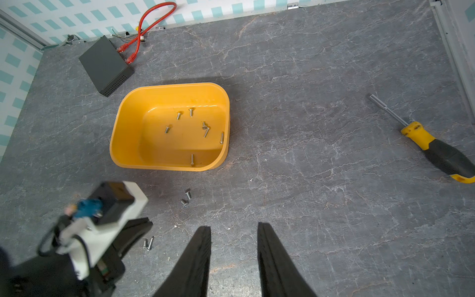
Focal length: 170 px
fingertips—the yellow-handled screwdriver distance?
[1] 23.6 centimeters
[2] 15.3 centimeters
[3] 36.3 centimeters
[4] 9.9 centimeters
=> 3
